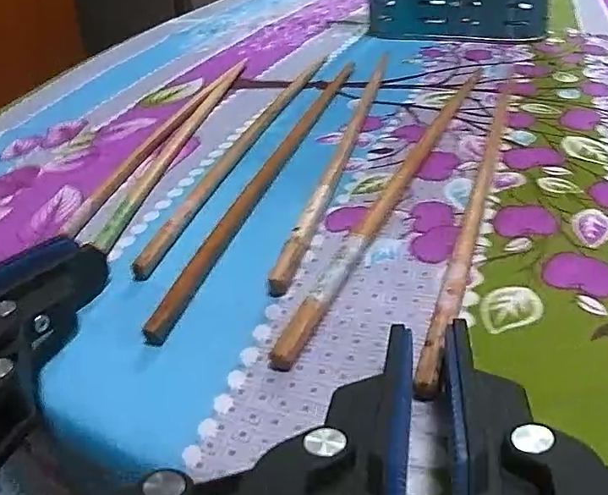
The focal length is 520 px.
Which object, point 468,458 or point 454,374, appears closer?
point 468,458

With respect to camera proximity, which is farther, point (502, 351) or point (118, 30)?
point (118, 30)

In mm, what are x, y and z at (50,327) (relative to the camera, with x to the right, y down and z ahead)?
(-81, 25, 149)

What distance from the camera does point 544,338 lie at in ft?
0.422

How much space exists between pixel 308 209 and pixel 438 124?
0.282 ft

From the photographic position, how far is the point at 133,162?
255 mm

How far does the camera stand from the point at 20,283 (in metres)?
0.153

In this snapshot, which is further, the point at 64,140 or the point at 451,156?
the point at 64,140

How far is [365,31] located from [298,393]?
1.175ft

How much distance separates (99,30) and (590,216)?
3.846ft

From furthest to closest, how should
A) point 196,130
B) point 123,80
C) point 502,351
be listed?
point 123,80, point 196,130, point 502,351

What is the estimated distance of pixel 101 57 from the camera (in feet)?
1.668

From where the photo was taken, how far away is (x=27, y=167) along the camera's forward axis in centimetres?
29.2

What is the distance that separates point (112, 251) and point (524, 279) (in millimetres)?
154

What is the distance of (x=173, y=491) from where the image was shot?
7.3cm

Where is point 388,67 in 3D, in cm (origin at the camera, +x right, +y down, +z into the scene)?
(5.3, -11.9, 32.5)

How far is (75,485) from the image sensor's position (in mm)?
120

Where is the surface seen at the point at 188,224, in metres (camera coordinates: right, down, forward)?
(-0.047, -0.009, 0.206)

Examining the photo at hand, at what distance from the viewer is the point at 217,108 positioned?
30.8cm

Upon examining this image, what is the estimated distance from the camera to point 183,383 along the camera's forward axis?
14.1 cm

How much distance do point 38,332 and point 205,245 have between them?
0.222 ft

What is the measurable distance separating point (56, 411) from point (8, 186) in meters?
0.192

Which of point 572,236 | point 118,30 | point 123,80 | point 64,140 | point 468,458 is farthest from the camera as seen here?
point 118,30
